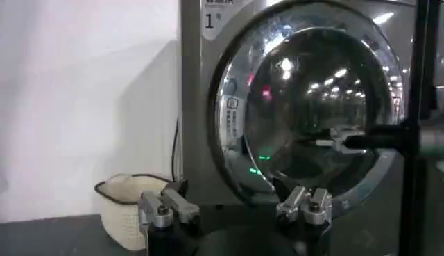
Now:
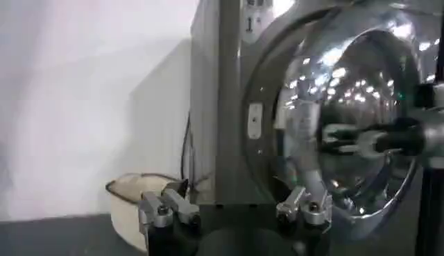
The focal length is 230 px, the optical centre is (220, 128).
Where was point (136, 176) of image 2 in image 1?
[127, 177]
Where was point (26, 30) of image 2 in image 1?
[18, 36]
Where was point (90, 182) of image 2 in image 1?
[82, 183]
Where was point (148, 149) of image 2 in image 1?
[139, 150]
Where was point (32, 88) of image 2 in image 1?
[24, 92]
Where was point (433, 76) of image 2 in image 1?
[408, 69]
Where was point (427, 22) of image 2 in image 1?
[400, 15]
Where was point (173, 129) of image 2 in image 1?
[162, 130]
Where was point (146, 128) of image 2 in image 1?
[136, 129]
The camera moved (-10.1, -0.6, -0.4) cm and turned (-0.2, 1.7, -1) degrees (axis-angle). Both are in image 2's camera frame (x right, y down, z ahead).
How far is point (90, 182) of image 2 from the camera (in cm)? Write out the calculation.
In image 1: (82, 183)
Lens distortion: small
Without the rotation = (82, 183) rotated by (0.2, -1.7, 1) degrees = (72, 181)
Shift in x = 72 - 90 = -18 px
Pixels from centre = 72 - 220 = -148 px
Depth = (focal length * move right - pixels from centre * move ahead) / shift = (230 * (-10.1) - (-148) * (-0.4)) / (-18) = (-2323 - 59.2) / (-18) = -2382.2 / (-18) = 132.3 cm
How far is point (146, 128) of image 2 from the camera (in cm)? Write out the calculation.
In image 1: (136, 129)
Lens distortion: small
Without the rotation = (136, 129) rotated by (0.2, -1.7, 1) degrees = (128, 127)
Shift in x = 128 - 146 = -18 px
Pixels from centre = 128 - 220 = -92 px
Depth = (focal length * move right - pixels from centre * move ahead) / shift = (230 * (-10.1) - (-92) * (-0.4)) / (-18) = (-2323 - 36.8) / (-18) = -2359.8 / (-18) = 131.1 cm
